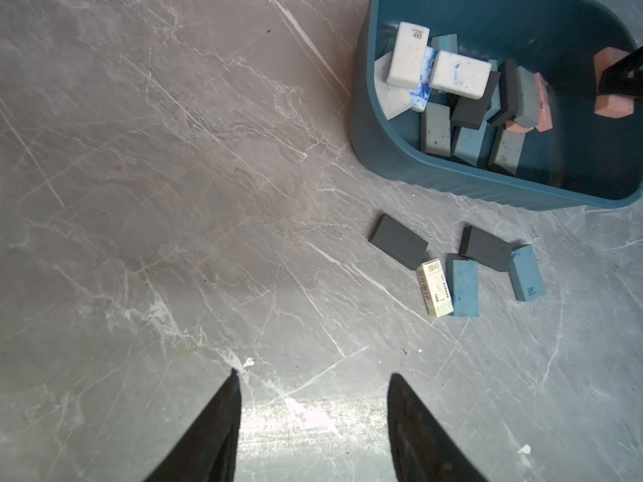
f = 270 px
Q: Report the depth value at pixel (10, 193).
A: approx. 0.167 m
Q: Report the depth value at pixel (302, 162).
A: approx. 0.217 m
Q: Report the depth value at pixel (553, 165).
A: approx. 0.274 m
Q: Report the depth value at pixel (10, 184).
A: approx. 0.168 m
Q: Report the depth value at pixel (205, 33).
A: approx. 0.208 m
